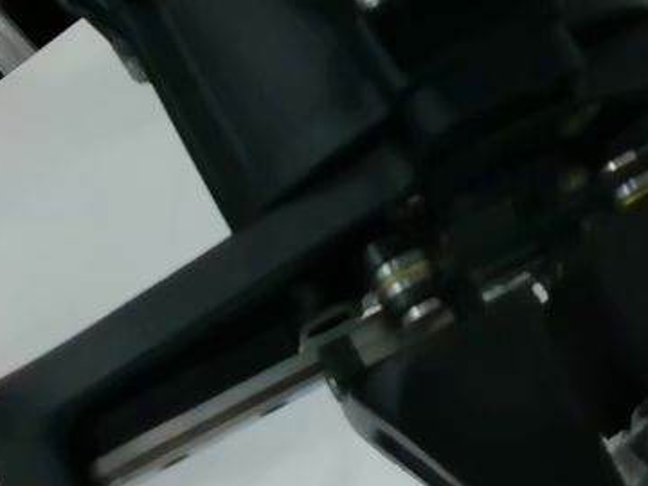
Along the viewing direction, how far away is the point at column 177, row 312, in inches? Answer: 5.0
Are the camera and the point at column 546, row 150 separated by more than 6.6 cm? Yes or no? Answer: Yes
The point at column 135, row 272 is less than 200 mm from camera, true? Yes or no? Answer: No
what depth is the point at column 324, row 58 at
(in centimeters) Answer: 12.1
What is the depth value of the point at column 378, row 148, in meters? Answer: 0.122
